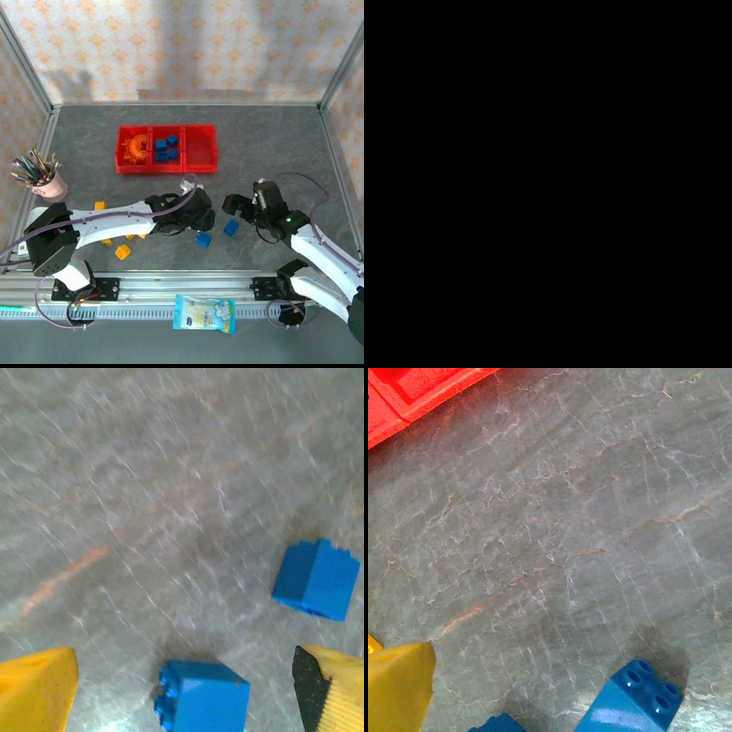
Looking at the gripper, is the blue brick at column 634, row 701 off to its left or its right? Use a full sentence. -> Relative to the gripper, the blue brick at column 634, row 701 is on the right.
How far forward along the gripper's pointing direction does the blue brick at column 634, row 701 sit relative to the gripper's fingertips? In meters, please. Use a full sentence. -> Counting only the direction the gripper points, the blue brick at column 634, row 701 is ahead of the jaw tips by 0.020 metres.
